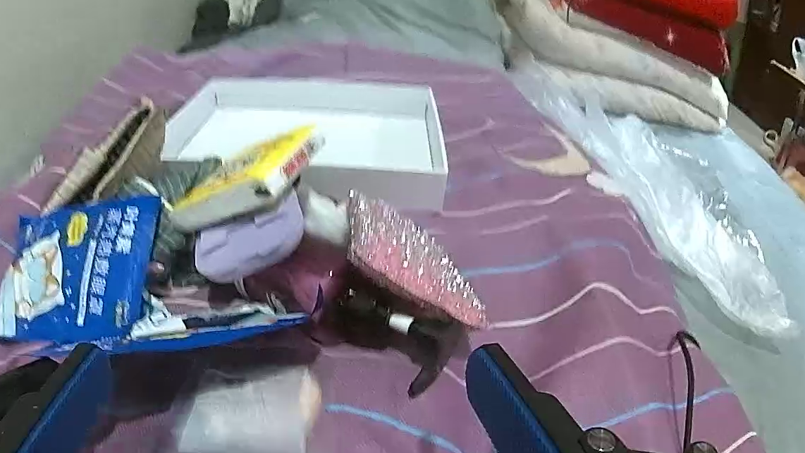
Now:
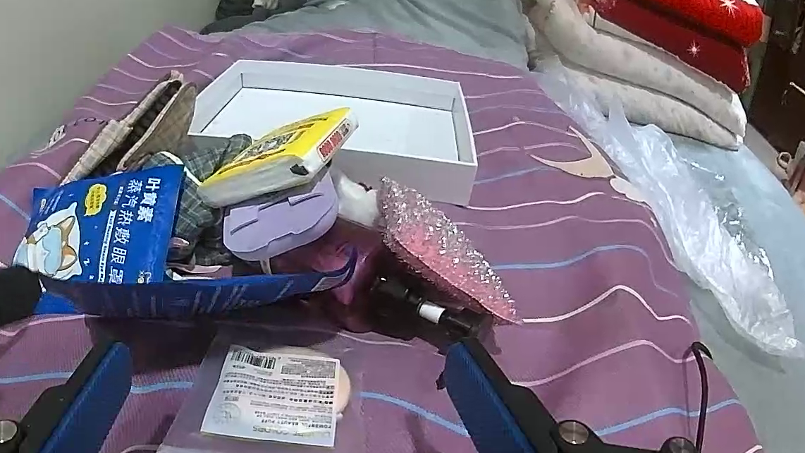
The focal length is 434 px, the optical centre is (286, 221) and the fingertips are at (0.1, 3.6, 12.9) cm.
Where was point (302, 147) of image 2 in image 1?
[265, 169]
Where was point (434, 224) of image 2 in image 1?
[398, 236]
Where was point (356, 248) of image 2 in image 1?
[323, 265]
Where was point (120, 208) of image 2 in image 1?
[100, 238]
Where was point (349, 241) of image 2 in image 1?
[316, 258]
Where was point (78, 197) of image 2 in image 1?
[61, 227]
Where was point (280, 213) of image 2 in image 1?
[247, 235]
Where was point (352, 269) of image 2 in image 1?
[320, 285]
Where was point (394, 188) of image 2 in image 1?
[360, 203]
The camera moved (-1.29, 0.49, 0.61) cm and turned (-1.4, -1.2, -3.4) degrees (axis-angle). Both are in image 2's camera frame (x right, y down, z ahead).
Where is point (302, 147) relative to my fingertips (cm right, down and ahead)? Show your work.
Match in image 1: (265, 169)
Lens distortion: small
Corrected for the turn = (265, 169) rotated by (1.4, 1.2, 3.4) degrees = (277, 157)
Shift in x = 277 - 302 = -25 px
Pixels from centre = 277 - 286 = -9 px
Depth = (focal length * move right - pixels from centre * move ahead) / shift = (434 * (-1.29) - (-9) * 0.61) / (-25) = (-559.86 - (-5.49)) / (-25) = -554.37 / (-25) = 22.2 cm
Right of the camera = (x - centre x) * depth / focal length = (302 - 286) * 22.2 / 434 = 0.8 cm
Down from the camera = (y - centre y) * depth / focal length = (147 - 221) * 22.2 / 434 = -3.8 cm
Offset = (right, down, depth) - fingertips = (0.8, -3.8, 22.2) - (0.1, 3.6, 12.9) = (0.7, -7.4, 9.3) cm
Is that point where the fingertips would close? no
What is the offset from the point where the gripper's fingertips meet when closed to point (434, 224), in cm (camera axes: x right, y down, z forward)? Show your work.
Match in image 1: (398, 236)
Lens distortion: too large to triangulate
Estimated depth ~ 21.7 cm
Right of the camera ~ 7.7 cm
Down from the camera ~ 0.1 cm
Offset = (right, down, depth) - fingertips = (7.7, 0.1, 21.7) - (0.1, 3.6, 12.9) = (7.6, -3.5, 8.8) cm
Is that point where the fingertips would close? no
